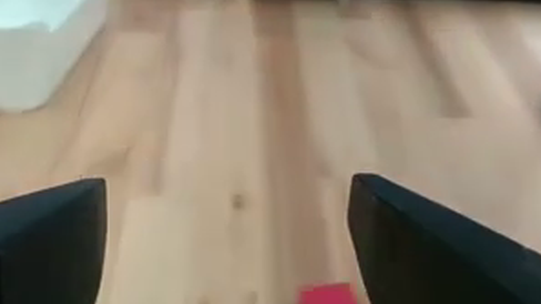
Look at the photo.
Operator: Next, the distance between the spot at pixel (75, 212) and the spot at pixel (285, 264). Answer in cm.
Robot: 29.4 cm
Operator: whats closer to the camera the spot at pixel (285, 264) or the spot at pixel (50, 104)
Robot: the spot at pixel (285, 264)
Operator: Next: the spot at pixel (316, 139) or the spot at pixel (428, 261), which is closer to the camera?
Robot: the spot at pixel (428, 261)
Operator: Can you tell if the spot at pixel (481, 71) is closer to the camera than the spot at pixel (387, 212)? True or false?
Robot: false
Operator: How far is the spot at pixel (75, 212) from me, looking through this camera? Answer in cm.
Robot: 8.6 cm
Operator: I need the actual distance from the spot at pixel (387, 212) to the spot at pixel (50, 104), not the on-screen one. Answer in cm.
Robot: 41.3 cm
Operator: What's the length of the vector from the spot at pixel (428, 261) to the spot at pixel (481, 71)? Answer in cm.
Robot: 51.9 cm
